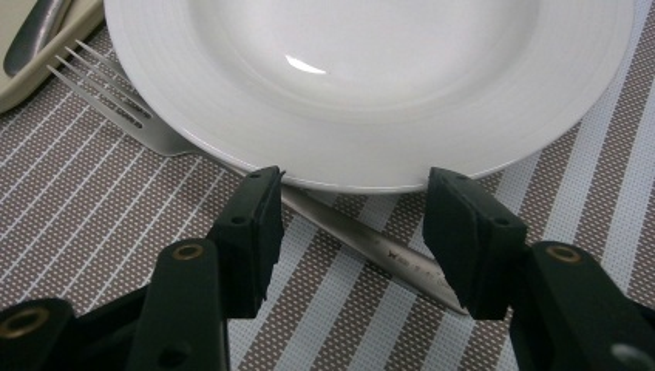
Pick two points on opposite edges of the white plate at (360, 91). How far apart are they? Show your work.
Real size: about 16.2 cm
Opposite edges: (144, 96), (598, 96)
Size in the image = 598 - 144 = 454 px
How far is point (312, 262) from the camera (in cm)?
13.4
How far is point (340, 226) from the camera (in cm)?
13.4
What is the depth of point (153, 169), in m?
0.147
